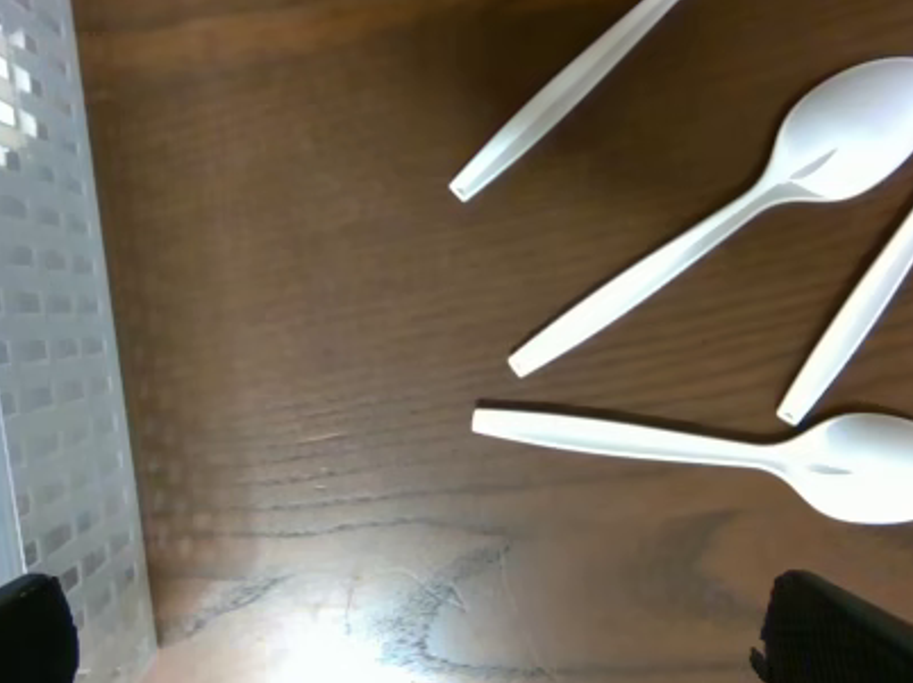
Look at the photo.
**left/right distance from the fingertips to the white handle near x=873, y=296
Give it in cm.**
About 15.4 centimetres to the right.

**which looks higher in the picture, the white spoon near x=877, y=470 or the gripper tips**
In the picture, the white spoon near x=877, y=470 appears higher than the gripper tips.

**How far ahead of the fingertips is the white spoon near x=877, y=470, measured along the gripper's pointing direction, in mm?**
About 137 millimetres.

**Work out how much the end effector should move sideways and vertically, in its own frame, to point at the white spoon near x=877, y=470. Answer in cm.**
Move the gripper 15.7 centimetres to the right and 6.3 centimetres down.

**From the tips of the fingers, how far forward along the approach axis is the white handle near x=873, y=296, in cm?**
15.9 centimetres or so.

